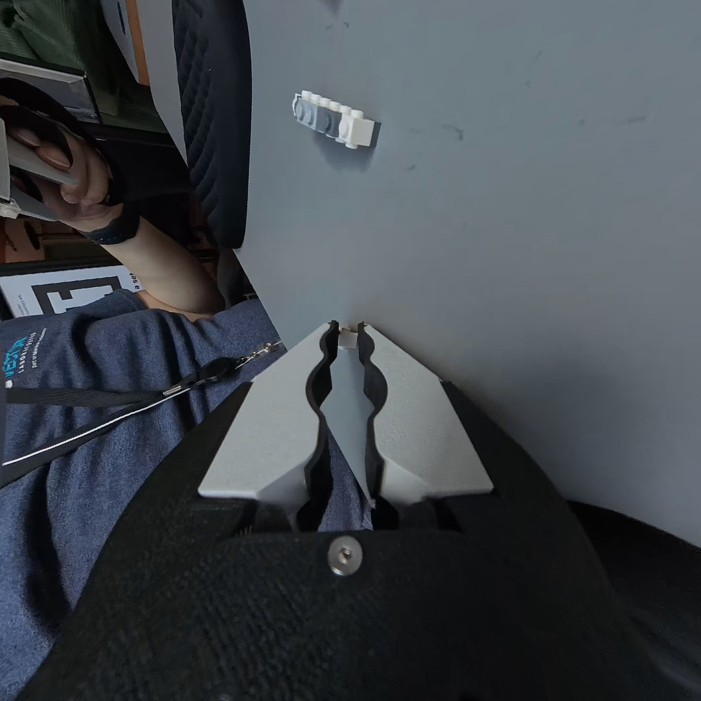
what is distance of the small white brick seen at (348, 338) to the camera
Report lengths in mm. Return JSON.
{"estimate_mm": 162}
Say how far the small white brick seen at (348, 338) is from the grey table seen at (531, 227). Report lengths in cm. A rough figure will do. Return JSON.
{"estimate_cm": 10}
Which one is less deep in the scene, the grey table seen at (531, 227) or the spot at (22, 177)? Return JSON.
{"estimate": "grey table seen at (531, 227)"}
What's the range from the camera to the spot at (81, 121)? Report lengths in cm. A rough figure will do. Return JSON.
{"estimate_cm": 52}
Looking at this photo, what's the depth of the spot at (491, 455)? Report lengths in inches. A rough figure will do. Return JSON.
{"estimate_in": 3}
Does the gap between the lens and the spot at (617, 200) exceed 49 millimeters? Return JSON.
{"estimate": true}
